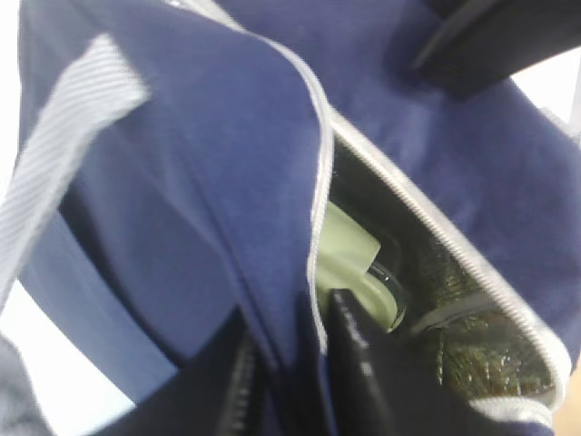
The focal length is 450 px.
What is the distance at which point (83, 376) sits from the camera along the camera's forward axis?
0.925 feet

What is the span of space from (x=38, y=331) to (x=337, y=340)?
26.4 centimetres

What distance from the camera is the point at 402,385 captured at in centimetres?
7.4

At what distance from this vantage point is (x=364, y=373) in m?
0.077

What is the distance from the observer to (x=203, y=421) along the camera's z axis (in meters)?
0.064

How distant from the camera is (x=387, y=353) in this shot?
0.280ft

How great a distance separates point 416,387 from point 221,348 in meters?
0.036

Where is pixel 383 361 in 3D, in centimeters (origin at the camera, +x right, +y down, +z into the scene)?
(1.7, 2.8, 8.1)

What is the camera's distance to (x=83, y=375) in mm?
282

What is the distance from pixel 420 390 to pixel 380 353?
0.012 meters

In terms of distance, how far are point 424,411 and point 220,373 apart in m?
0.034

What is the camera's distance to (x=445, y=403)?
69 millimetres

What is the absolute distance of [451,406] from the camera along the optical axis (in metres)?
0.068

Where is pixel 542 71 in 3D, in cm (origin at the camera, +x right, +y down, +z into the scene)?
(29.9, -15.7, 53.7)

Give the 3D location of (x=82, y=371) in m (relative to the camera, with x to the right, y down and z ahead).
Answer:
(-0.131, 0.106, 0.283)

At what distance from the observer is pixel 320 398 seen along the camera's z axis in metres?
0.083
